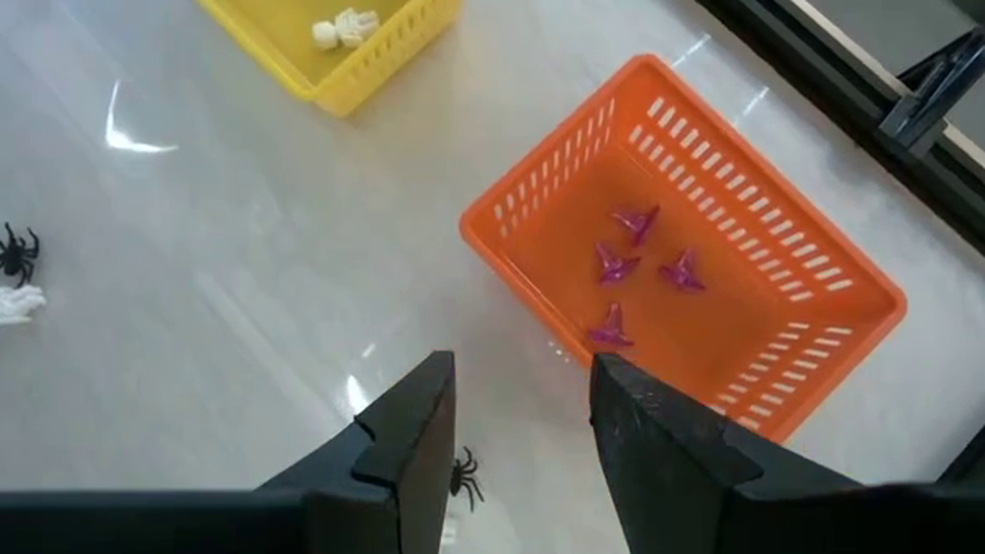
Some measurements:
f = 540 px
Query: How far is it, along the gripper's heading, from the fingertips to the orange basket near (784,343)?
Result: 13.1 centimetres in the pointing direction.
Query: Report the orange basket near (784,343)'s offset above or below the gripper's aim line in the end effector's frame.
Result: The gripper should go 5.4 centimetres down.
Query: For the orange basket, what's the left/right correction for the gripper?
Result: For the orange basket: 13.0 centimetres right.
